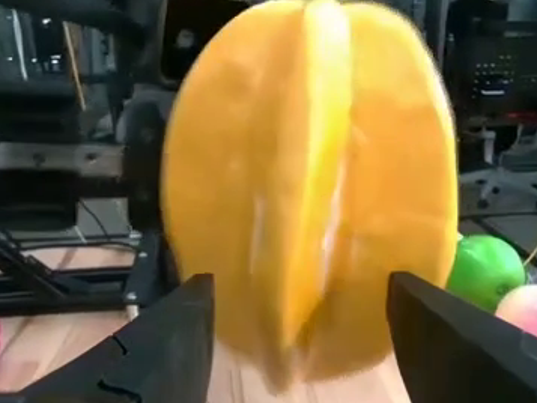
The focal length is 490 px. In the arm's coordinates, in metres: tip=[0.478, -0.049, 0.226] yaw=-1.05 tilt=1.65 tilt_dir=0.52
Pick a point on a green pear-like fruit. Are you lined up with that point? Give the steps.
Green pear-like fruit: pixel (488, 274)
Going straight down, the gripper lands at: (310, 289)
Offset right in the image ≈ 0.216 m
Offset up in the image ≈ 0.353 m
Image right, in the arm's axes = (cos(yaw), sin(yaw)) = (cos(-1.05), sin(-1.05)) = (0.498, -0.867)
Image up, in the arm's axes = (-sin(yaw), cos(yaw)) = (0.867, 0.498)
Move = offset right · image right + offset up · image up = 0.216 · (0.498, -0.867) + 0.353 · (0.867, 0.498) = (0.414, -0.011) m
New position = tip + move = (0.478, -0.049) + (0.414, -0.011) = (0.892, -0.060) m
Distance to move = √(0.414² + (-0.011)²) = 0.414 m
Lined up (within 0.02 m)? 0.414 ≥ 0.02, so no
